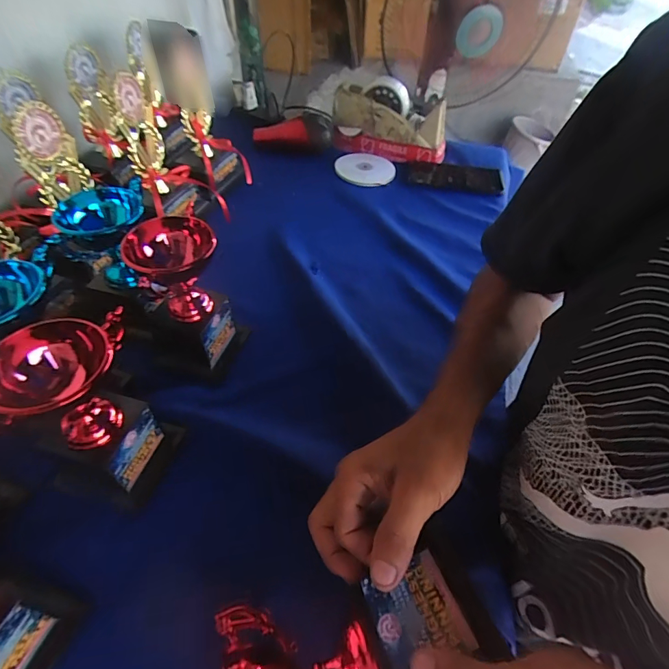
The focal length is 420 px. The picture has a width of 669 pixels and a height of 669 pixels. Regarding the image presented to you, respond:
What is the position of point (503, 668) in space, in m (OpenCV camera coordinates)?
(0.084, 0.166, 0.206)

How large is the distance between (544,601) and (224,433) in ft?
0.973

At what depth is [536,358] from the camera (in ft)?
1.126

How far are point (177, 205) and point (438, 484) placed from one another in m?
0.504

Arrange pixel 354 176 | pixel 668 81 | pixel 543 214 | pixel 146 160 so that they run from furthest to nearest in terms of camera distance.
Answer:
pixel 354 176 > pixel 146 160 > pixel 543 214 > pixel 668 81

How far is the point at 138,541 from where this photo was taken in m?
0.355

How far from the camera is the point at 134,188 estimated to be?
428 mm

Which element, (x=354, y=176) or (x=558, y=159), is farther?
(x=354, y=176)

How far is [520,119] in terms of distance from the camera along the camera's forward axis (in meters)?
2.161

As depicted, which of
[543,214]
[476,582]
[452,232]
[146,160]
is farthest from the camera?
[452,232]

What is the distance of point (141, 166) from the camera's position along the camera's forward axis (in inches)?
21.31

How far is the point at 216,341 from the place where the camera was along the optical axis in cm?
44.9

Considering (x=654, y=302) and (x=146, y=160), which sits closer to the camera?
(x=654, y=302)

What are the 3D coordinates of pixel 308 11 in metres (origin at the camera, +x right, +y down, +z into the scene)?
(-0.108, -1.360, 1.749)

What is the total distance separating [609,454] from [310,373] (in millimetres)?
298

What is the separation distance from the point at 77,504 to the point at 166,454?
8.0 cm

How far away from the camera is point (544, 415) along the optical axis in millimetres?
293

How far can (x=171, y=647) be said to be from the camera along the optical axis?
317mm

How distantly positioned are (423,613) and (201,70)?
710 millimetres

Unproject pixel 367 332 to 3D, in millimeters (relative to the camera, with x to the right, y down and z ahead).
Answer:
(39, -3, 502)

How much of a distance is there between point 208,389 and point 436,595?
0.286 metres

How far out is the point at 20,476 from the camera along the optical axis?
37.4 cm
